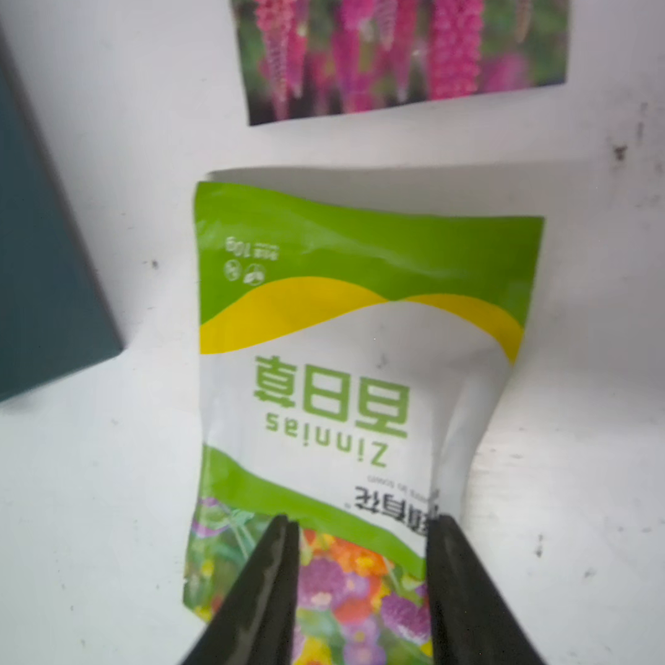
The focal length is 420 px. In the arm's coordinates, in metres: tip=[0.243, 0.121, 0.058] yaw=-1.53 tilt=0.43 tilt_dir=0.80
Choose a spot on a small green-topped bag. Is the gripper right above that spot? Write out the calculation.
Small green-topped bag: pixel (365, 312)
Going straight down, the gripper lands at: (393, 448)
Offset right in the image ≈ -0.010 m
Offset up in the image ≈ 0.041 m
Image right, in the arm's axes = (cos(yaw), sin(yaw)) = (cos(-1.53), sin(-1.53)) = (0.041, -0.999)
Image up, in the arm's axes = (-sin(yaw), cos(yaw)) = (0.999, 0.041)
Move = offset right × image right + offset up × image up = -0.010 × (0.041, -0.999) + 0.041 × (0.999, 0.041) = (0.041, 0.012) m
New position = tip + move = (0.243, 0.121) + (0.041, 0.012) = (0.284, 0.133) m
Distance to move = √(0.041² + 0.012²) = 0.043 m
Lined up (within 0.02 m)? 0.043 ≥ 0.02, so no
